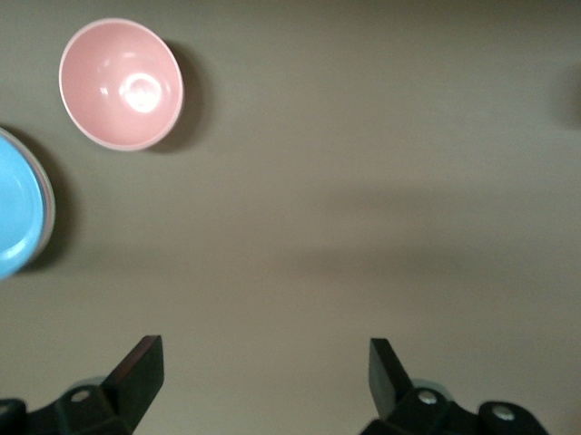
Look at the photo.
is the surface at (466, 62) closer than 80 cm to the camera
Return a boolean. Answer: true
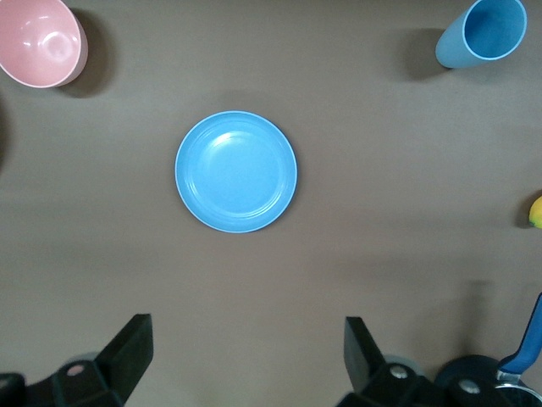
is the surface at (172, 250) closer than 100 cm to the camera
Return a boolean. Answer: true
